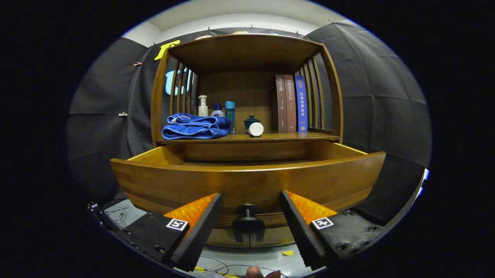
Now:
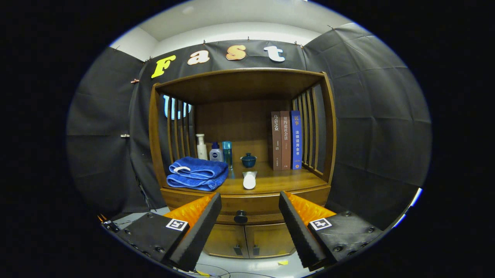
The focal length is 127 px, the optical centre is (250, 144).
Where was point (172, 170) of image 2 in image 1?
[170, 120]
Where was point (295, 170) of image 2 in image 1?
[301, 132]
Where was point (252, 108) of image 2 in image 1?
[255, 77]
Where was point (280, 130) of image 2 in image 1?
[285, 91]
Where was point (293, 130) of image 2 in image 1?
[297, 92]
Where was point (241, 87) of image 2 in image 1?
[248, 52]
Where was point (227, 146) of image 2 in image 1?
[230, 106]
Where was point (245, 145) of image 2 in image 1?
[248, 111]
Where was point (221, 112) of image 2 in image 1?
[224, 80]
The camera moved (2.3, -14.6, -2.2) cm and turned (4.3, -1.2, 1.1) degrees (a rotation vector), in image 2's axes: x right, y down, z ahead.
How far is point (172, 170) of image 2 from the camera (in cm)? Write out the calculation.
Match in image 1: (170, 120)
Lens distortion: too large to triangulate
Estimated depth ≈ 35.0 cm
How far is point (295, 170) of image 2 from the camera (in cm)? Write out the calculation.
Match in image 1: (301, 132)
Lens distortion: too large to triangulate
Estimated depth ≈ 48.0 cm
